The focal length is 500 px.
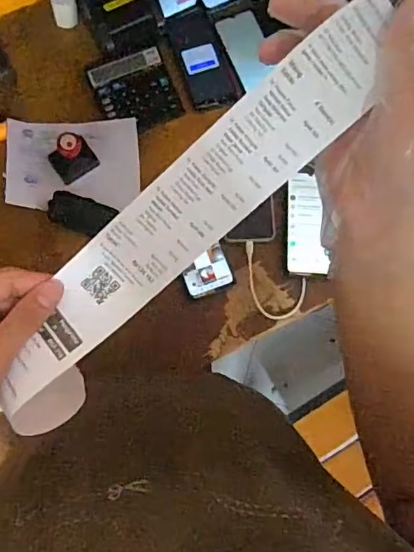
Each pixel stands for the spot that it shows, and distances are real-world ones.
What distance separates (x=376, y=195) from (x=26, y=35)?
0.727 m

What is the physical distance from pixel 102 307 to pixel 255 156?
0.142m

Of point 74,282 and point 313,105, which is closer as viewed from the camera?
point 313,105

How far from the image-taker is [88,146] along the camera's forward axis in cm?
78.9

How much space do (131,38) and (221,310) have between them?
461 millimetres

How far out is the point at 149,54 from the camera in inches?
32.08

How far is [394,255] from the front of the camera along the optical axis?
311 millimetres

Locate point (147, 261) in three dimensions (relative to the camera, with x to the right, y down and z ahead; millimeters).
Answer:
(-41, -9, 336)

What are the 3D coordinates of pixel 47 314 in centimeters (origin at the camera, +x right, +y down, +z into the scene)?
(-11.1, 2.7, 33.9)

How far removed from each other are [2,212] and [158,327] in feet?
0.985

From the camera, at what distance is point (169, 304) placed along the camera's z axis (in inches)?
30.76

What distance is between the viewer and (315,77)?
0.988 feet

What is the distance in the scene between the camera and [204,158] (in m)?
0.314

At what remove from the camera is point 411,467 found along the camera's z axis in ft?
1.289

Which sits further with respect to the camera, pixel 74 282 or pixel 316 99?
pixel 74 282

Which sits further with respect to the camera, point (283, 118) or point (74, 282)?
point (74, 282)

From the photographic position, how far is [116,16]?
30.81 inches

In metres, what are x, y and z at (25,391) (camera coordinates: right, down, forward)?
(-0.122, 0.077, 0.328)

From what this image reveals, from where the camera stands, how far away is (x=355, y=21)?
0.286 m

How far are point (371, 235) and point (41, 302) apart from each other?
0.217 meters

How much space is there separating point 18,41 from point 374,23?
2.310 feet
